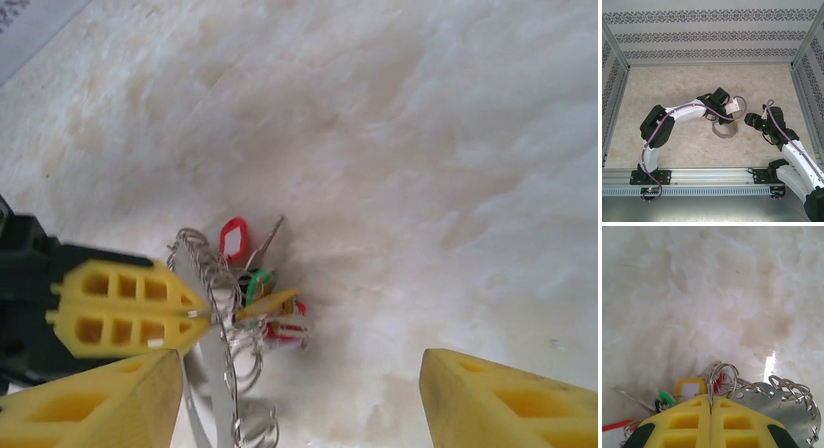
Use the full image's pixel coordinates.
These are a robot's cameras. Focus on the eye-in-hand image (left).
Input: By how much should the gripper move forward to bring its tips level with the keys at (257, 280)?
Output: about 12.8 cm
Input: I'm aiming for the keys at (257, 280): left or right from here?
Output: left
